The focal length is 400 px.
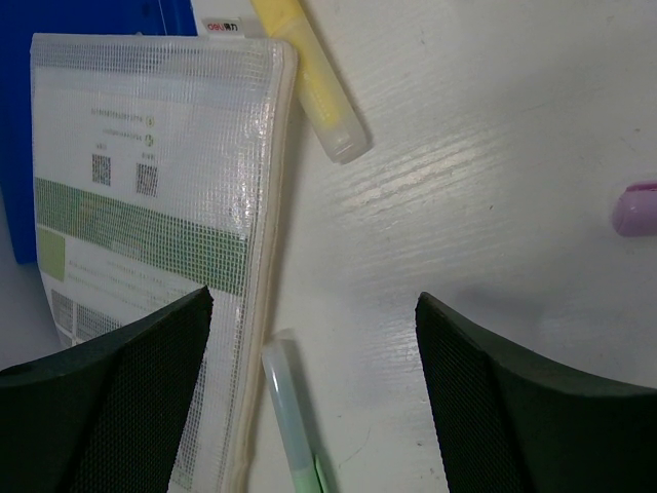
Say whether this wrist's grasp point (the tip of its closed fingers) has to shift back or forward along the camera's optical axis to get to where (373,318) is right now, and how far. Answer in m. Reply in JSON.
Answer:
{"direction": "forward", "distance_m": 0.073}

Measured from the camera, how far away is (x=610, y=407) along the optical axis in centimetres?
4.7

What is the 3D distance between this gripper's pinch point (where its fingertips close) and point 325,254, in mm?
83

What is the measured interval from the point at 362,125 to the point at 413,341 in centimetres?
11.8

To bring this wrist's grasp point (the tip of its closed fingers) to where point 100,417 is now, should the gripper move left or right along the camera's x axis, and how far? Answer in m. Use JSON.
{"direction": "left", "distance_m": 0.039}

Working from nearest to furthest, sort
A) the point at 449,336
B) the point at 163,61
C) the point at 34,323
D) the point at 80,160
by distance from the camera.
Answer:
the point at 449,336, the point at 163,61, the point at 80,160, the point at 34,323

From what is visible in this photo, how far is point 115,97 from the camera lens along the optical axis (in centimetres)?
26.6

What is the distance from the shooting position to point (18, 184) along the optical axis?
342mm

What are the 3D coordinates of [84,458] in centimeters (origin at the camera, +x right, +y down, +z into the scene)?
(-4.5, 3.9, 7.4)

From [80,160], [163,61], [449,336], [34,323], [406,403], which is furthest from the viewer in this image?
[34,323]

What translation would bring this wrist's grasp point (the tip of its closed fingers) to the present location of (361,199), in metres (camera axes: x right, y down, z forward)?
(0.025, -0.044, 0.069)

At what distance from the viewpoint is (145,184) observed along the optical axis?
265 millimetres

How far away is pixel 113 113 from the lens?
26.8cm

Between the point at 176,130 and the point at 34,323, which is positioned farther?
the point at 34,323

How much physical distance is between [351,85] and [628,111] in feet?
0.42

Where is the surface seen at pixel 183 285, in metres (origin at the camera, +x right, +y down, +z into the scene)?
(-0.094, 0.024, 0.263)

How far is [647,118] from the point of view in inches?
6.48

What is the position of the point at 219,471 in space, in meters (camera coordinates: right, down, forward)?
(-0.073, 0.151, 0.270)

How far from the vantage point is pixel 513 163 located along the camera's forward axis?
0.611ft

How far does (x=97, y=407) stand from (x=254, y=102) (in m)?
0.18

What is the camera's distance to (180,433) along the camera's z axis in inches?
4.76

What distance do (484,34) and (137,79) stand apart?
0.680 feet

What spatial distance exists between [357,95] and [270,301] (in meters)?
0.13

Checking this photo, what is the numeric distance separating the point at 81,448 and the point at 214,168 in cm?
18.5

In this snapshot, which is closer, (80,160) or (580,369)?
(580,369)

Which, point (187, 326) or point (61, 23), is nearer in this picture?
point (187, 326)

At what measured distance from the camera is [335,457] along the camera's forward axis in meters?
0.24
